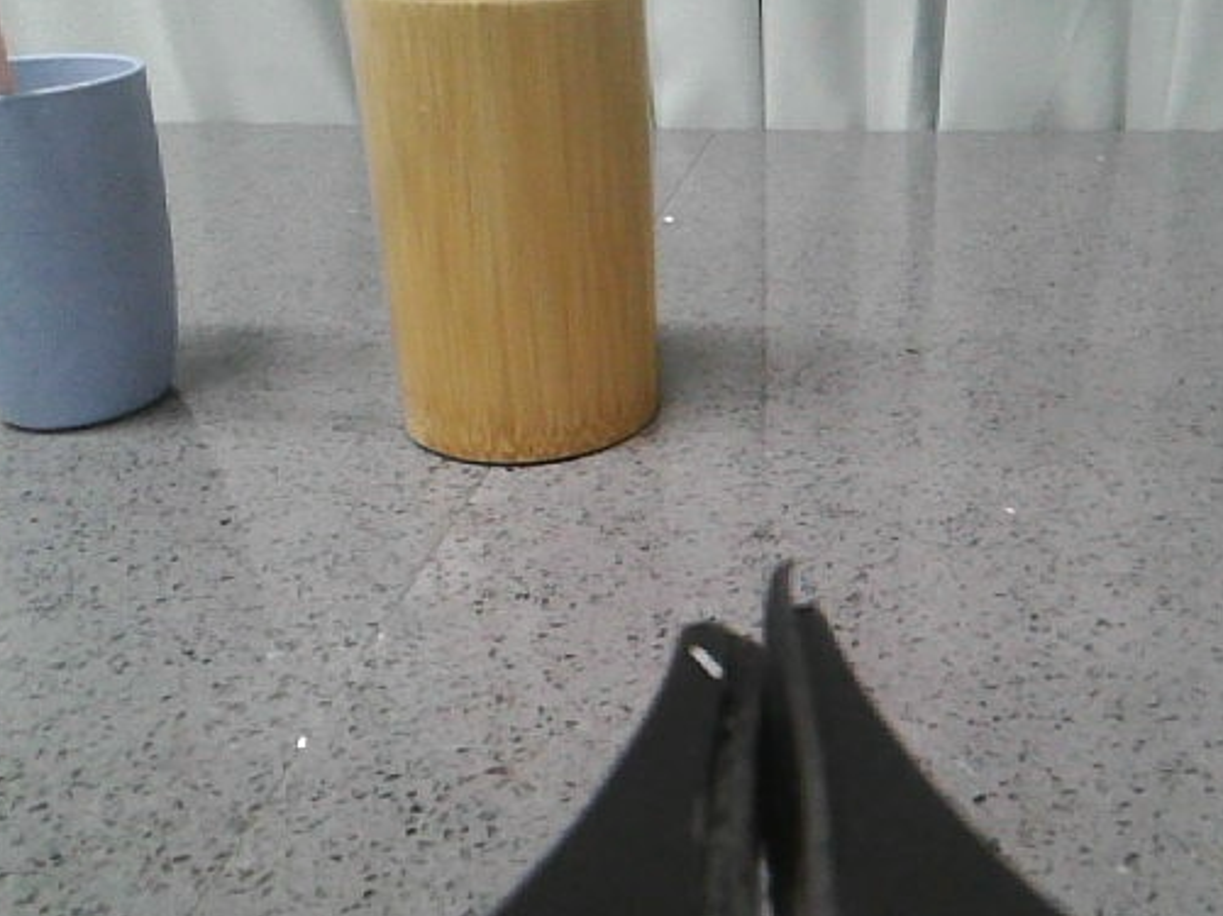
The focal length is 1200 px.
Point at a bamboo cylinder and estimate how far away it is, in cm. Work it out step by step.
Location: (501, 84)
Edges: (381, 226), (651, 206)
Size in pixels = √((651 - 381)² + (226 - 206)²) = 271 px
Real size ≈ 7.6 cm
Distance from the camera = focal length × real size / size in pixels = 1200 × 7.6 / 271 = 33.7 cm
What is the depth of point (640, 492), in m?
0.337
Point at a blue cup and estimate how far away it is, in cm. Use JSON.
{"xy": [67, 238], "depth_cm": 35.2}
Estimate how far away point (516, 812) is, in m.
0.226
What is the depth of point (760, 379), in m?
0.406
